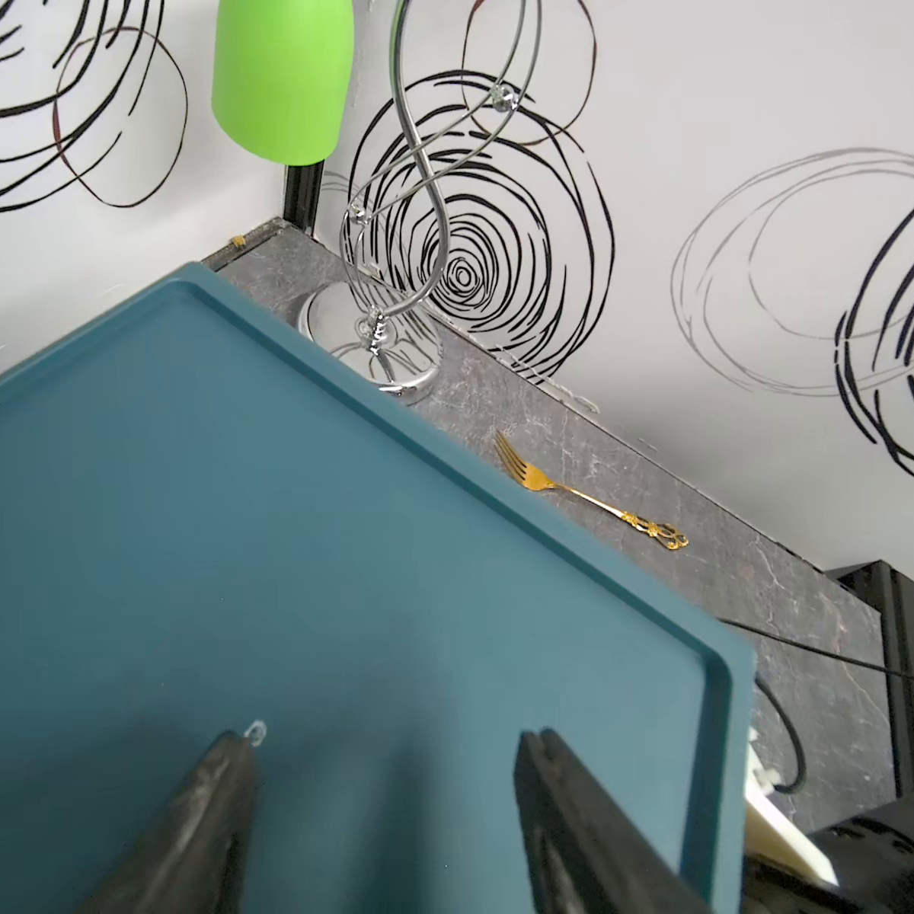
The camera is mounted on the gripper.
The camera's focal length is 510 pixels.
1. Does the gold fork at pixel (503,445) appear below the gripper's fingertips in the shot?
No.
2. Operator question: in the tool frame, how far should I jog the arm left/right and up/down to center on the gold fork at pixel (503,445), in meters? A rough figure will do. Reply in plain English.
It's 0.11 metres right and 0.11 metres down in the gripper's frame.
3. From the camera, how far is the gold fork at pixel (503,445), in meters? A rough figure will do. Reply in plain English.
About 0.48 metres.
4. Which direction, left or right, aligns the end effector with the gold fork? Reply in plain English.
Right, as far as I can tell.
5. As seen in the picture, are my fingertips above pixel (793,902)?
Yes.
